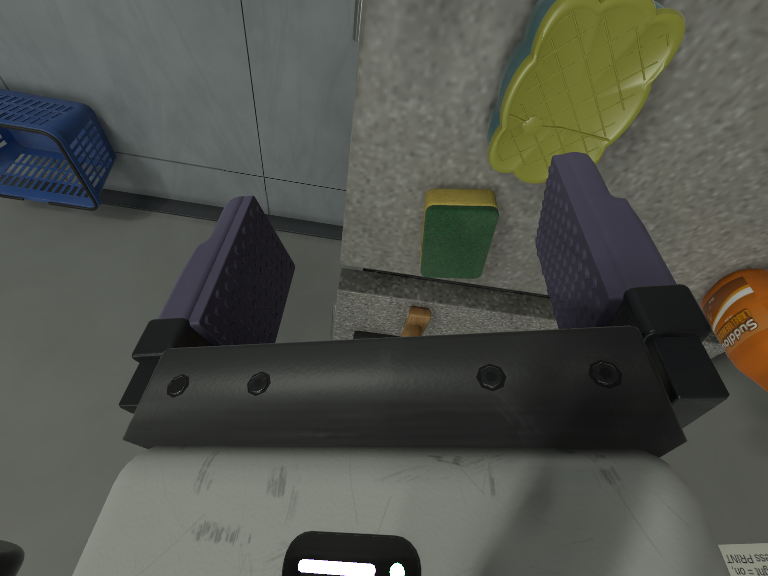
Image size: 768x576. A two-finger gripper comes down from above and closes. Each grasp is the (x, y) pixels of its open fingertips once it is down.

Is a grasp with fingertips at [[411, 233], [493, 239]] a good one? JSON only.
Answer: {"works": true}

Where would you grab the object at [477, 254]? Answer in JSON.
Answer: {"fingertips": [[411, 229], [496, 231]]}

